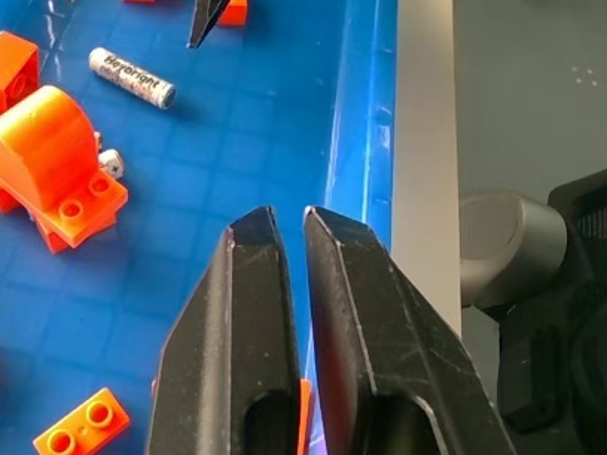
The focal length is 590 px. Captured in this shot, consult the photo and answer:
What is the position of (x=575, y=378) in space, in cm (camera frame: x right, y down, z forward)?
(14.6, 8.1, 33.5)

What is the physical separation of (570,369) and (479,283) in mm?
94

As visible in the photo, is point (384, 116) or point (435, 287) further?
point (435, 287)

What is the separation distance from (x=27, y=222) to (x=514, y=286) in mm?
318

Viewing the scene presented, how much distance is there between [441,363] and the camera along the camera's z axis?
0.215ft

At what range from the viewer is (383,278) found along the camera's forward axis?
7.4 centimetres

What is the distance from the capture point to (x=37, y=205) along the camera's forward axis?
0.206 m

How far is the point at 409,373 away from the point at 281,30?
0.935 feet

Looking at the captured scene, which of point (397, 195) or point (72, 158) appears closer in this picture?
point (72, 158)

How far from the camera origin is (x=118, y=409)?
0.198 meters

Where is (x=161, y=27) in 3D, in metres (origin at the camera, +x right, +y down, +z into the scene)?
(-0.076, -0.107, 0.302)

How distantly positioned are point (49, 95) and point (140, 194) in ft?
0.224

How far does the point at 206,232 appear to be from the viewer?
0.251m

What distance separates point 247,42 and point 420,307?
0.869 ft

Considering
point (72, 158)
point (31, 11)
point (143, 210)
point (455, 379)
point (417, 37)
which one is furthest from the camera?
point (417, 37)

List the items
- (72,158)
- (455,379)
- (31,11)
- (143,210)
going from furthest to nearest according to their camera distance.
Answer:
(31,11)
(143,210)
(72,158)
(455,379)

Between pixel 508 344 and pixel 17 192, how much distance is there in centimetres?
31.4

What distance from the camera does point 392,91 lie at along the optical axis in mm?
233

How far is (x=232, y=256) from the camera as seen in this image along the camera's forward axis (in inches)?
2.92

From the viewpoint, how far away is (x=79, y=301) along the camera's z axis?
0.223 meters

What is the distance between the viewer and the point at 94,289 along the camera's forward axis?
0.227 m

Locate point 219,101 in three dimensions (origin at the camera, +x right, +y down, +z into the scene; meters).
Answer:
(-0.042, -0.063, 0.287)
